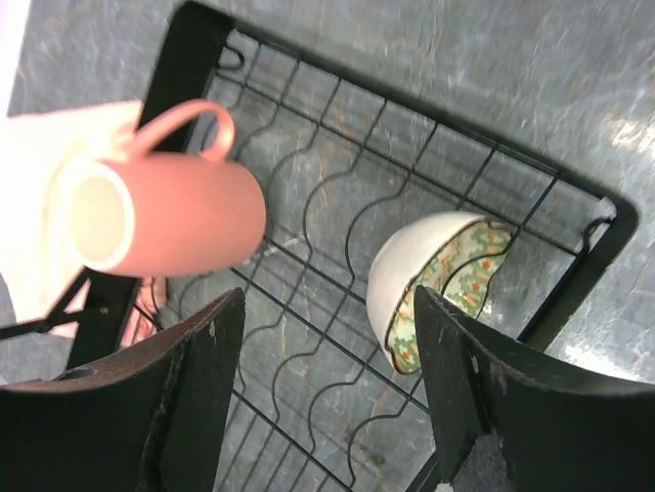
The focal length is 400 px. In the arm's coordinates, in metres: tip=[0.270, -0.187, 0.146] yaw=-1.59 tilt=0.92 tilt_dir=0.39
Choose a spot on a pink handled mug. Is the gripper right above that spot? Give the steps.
Pink handled mug: at (169, 215)
Where the gripper would land: (383, 278)
Gap right in the picture ≈ -0.111 m
Gap up in the picture ≈ 0.032 m
Picture right, in the arm's axes = (cos(yaw), sin(yaw)) = (cos(-1.59), sin(-1.59)) = (-0.019, -1.000)
Picture up, in the arm's axes = (-sin(yaw), cos(yaw)) = (1.000, -0.019)
Move = gap right · picture right + gap up · picture up = -0.111 · (-0.019, -1.000) + 0.032 · (1.000, -0.019) = (0.034, 0.110) m
Target = tip + move = (0.270, -0.187) + (0.034, 0.110) = (0.304, -0.077) m
Distance to move = √(0.034² + 0.110²) = 0.115 m
Lined up (within 0.02 m)? 0.115 ≥ 0.02, so no
